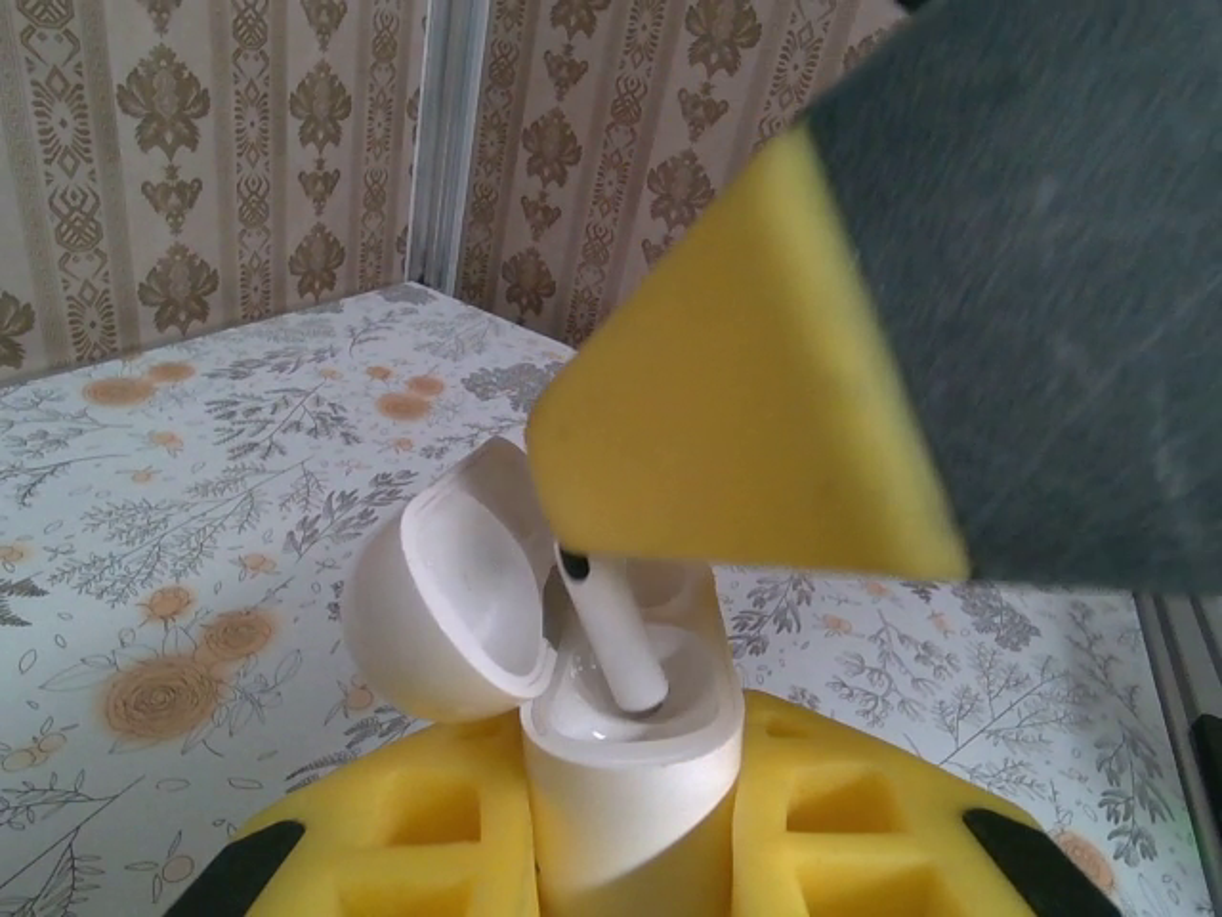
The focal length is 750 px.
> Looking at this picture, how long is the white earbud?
1.6 cm.
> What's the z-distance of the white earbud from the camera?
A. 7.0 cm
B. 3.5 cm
A.
